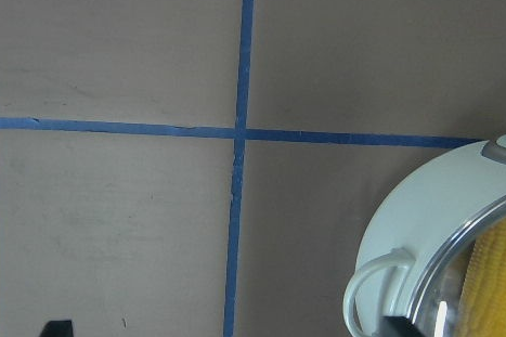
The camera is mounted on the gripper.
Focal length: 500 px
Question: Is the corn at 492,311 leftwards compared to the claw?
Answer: no

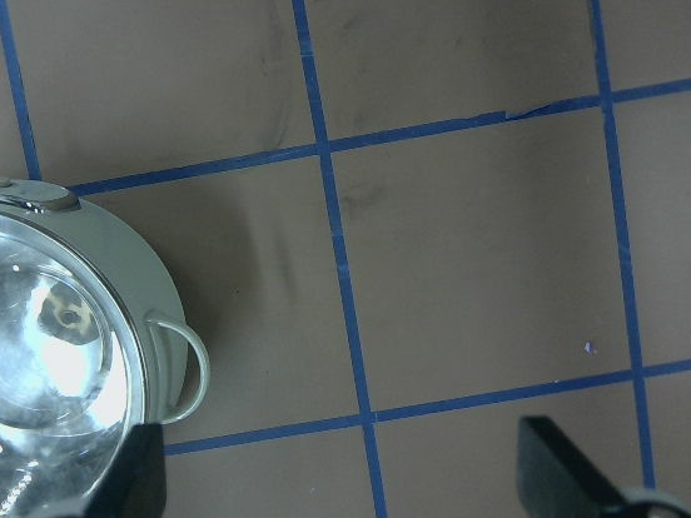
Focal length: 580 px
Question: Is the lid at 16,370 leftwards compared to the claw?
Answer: yes

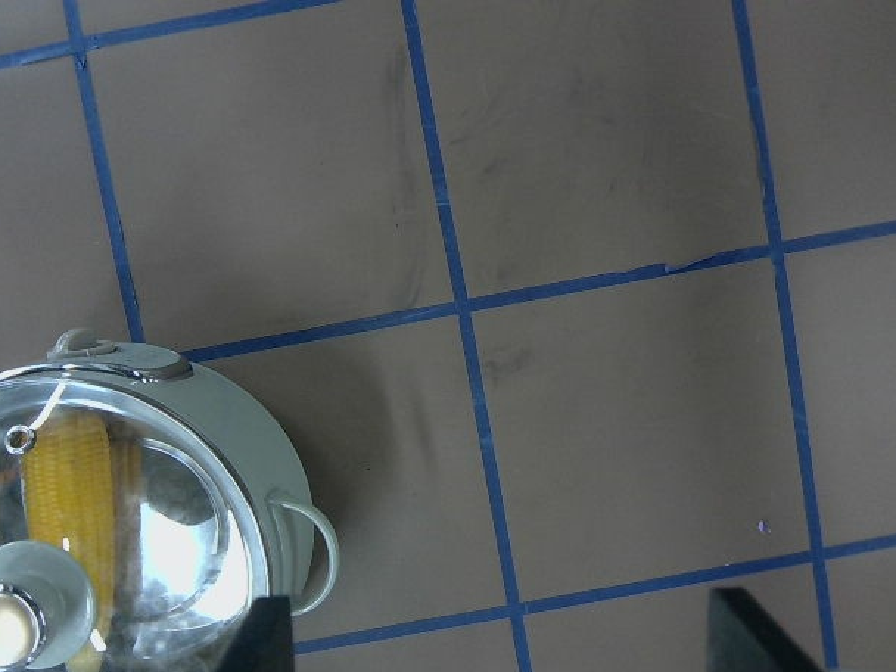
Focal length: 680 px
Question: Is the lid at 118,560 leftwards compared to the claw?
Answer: yes

